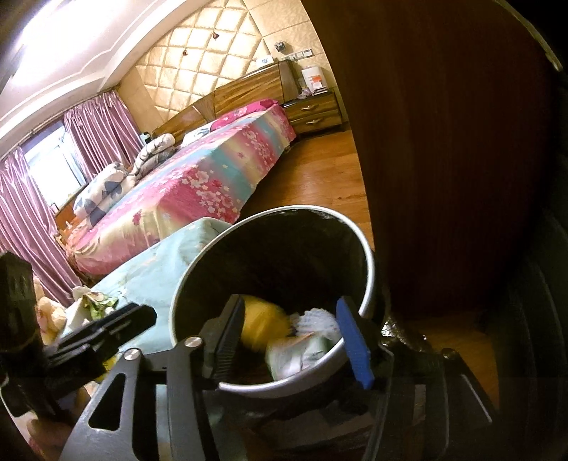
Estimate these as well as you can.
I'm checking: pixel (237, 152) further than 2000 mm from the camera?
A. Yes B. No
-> B. No
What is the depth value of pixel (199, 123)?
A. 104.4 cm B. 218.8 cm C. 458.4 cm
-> B. 218.8 cm
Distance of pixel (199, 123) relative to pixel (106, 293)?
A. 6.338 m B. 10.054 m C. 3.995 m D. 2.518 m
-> D. 2.518 m
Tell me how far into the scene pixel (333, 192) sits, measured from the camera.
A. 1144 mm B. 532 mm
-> A. 1144 mm
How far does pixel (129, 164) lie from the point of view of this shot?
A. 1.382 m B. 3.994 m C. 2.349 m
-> C. 2.349 m
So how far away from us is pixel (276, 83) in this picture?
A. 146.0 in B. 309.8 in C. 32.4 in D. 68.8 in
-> D. 68.8 in
